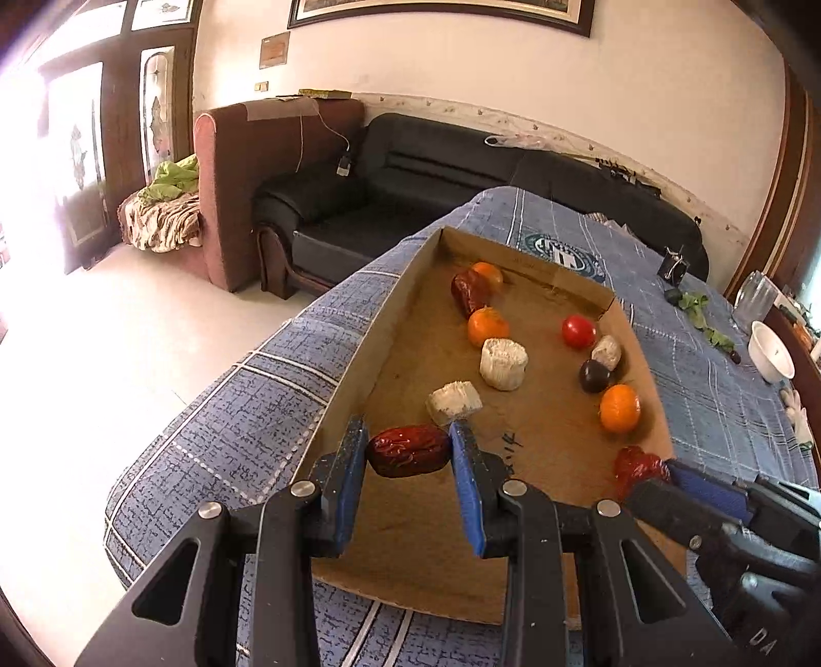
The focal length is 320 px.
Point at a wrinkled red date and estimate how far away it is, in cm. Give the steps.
Pixel: (408, 451)
Opposite edges: (404, 425), (412, 476)
Apparent size = √((412 − 404)² + (476 − 425)²) = 52 px
Physical size ≈ 1.9 cm
Distance = focal length × physical size / apparent size = 320 × 1.9 / 52 = 11.7 cm
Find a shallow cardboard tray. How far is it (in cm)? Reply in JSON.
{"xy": [402, 351], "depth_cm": 21.5}
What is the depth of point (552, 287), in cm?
30.1
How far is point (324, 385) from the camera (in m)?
0.184
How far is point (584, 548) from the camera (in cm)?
6.0
